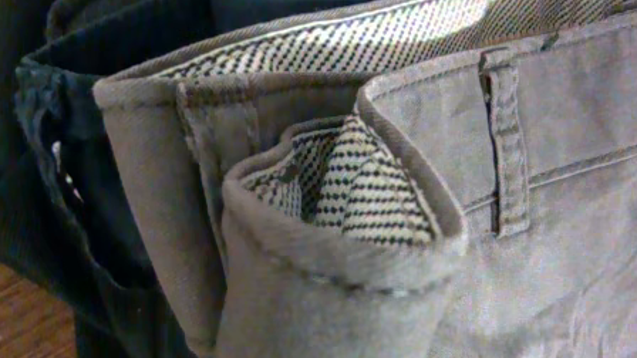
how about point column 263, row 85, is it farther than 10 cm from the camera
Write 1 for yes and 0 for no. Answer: 0
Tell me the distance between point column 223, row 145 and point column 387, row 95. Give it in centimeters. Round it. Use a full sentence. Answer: distance from point column 223, row 145 to point column 387, row 95 is roughly 3 cm
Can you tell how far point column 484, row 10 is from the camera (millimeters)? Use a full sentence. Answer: Point column 484, row 10 is at a depth of 122 mm.
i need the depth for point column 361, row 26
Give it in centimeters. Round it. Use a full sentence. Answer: From the viewpoint of this photo, point column 361, row 26 is 10 cm away.
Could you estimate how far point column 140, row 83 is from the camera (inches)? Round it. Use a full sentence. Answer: From the lens, point column 140, row 83 is about 3 in away.
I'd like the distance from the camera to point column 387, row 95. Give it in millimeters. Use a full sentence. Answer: From where the picture was taken, point column 387, row 95 is about 92 mm away.
